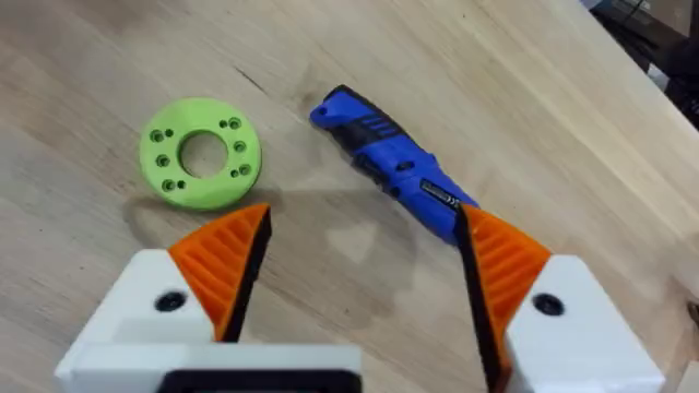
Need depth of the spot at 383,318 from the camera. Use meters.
Measured from the camera, the spot at 383,318 is 0.367 m away.
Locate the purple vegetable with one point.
The camera can't see the purple vegetable from here.
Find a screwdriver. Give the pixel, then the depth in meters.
393,164, 0.324 m
